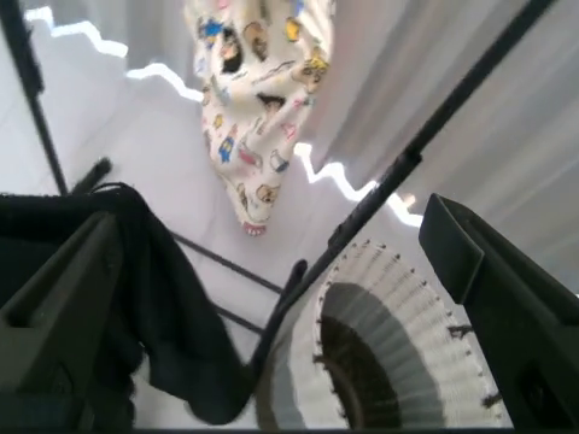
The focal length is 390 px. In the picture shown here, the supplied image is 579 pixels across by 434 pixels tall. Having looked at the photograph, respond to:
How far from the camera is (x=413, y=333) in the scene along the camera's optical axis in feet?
2.956

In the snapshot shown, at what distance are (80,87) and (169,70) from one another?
0.346 metres

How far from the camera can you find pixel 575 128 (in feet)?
3.793

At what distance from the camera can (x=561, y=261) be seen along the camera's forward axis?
1.553 metres

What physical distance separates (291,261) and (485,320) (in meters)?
1.160

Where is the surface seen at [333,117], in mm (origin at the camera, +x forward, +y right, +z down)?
(1389, 148, -350)

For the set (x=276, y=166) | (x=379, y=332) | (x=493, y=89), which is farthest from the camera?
(x=493, y=89)

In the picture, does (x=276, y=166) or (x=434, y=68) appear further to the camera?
(x=434, y=68)

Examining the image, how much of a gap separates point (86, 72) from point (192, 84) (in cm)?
40.2

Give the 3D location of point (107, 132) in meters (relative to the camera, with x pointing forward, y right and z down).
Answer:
(1.306, -0.640, -0.300)

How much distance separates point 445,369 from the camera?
84.0 cm

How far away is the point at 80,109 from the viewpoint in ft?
4.313

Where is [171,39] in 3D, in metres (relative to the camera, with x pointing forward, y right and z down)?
(1.390, -0.435, -0.657)

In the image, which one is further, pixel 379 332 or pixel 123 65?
pixel 123 65

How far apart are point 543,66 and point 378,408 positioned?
965 mm

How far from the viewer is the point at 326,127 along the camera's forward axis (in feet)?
4.705

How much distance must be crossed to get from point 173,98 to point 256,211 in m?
1.079

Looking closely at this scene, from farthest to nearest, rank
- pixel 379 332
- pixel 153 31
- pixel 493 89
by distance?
pixel 153 31, pixel 493 89, pixel 379 332

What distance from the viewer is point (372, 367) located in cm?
102.3

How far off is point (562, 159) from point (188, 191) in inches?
45.55

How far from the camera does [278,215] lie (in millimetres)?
1347

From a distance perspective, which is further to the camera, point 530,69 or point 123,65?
point 123,65

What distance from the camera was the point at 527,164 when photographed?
1.298 metres
